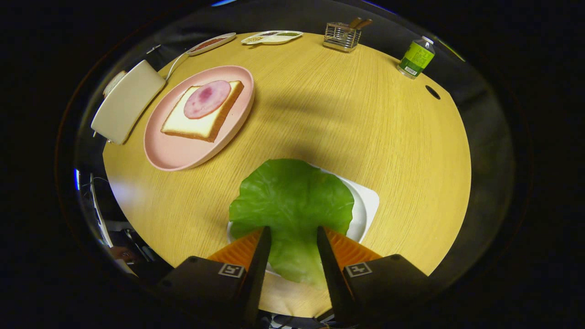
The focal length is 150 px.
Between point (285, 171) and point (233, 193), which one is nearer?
point (285, 171)

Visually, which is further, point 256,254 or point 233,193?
point 233,193

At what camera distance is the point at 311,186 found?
0.144m

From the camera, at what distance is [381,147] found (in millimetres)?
175

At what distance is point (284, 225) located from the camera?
138 millimetres

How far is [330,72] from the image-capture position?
0.210m

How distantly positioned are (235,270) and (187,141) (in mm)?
214

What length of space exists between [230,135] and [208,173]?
70mm

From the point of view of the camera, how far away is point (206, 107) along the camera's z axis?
163 millimetres

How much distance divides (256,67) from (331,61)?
153mm

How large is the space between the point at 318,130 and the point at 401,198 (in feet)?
0.494

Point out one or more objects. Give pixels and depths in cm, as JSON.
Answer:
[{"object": "bread", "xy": [190, 126], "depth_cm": 16.2}, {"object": "white tray", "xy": [365, 205], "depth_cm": 14.7}, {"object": "leafy greens", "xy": [292, 201], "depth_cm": 14.1}, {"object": "pink plate", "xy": [173, 155], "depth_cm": 17.5}]

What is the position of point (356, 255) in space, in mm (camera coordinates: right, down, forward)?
(44, 71, 87)

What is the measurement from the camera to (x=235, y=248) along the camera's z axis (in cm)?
9.7

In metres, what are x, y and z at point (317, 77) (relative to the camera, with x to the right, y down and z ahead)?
(0.036, -0.181, 0.207)

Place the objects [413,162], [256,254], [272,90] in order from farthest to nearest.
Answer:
[272,90], [413,162], [256,254]

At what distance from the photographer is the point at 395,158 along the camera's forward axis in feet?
0.560

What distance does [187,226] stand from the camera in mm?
164
